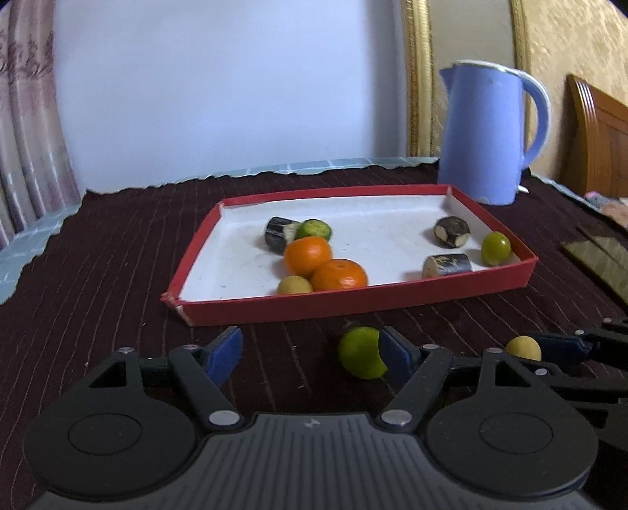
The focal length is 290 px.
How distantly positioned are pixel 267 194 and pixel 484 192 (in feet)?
1.100

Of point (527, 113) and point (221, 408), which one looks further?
point (527, 113)

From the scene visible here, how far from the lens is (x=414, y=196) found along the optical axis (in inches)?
14.53

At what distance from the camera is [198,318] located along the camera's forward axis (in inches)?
8.28

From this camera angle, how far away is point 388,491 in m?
0.038

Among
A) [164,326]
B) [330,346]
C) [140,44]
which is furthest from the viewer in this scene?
[140,44]

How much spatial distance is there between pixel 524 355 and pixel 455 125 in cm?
39.2

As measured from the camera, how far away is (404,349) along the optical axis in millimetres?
106

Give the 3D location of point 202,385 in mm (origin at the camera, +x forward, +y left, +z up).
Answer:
(74, 31, -35)

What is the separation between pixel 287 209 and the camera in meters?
0.364

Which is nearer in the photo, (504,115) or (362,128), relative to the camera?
(504,115)

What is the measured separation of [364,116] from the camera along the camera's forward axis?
78.6 cm

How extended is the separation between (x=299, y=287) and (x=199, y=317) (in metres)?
0.080

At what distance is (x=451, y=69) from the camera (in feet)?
1.177

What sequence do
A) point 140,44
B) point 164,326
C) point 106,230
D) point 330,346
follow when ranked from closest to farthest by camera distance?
point 330,346
point 164,326
point 106,230
point 140,44

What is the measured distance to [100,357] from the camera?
0.619ft

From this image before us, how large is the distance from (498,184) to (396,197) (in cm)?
19.5

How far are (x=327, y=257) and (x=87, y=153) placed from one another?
1.093 meters

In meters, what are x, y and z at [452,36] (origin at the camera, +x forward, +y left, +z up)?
(0.550, -0.379, 0.608)

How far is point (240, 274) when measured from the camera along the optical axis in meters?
0.278

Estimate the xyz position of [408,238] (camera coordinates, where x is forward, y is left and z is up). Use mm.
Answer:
(315, -108, 26)

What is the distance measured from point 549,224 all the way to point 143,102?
109.4 centimetres

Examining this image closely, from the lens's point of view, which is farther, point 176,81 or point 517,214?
point 176,81
